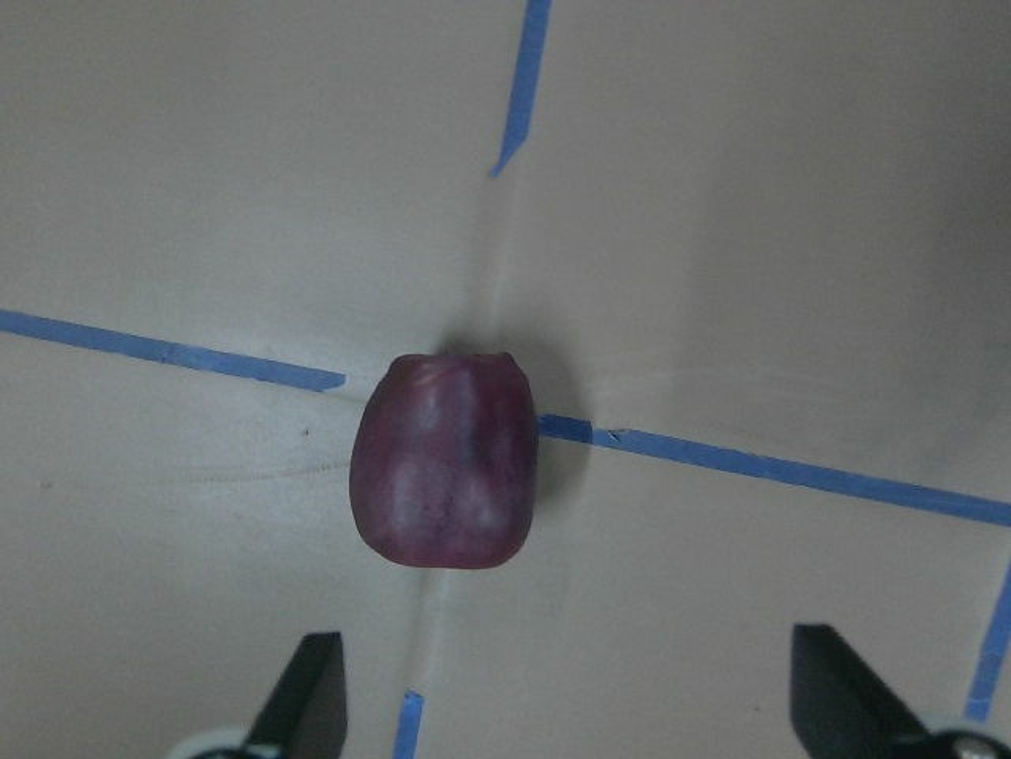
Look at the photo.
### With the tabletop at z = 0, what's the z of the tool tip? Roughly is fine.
~16 centimeters

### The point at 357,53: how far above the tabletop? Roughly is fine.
~0 centimeters

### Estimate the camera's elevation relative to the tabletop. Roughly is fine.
~31 centimeters

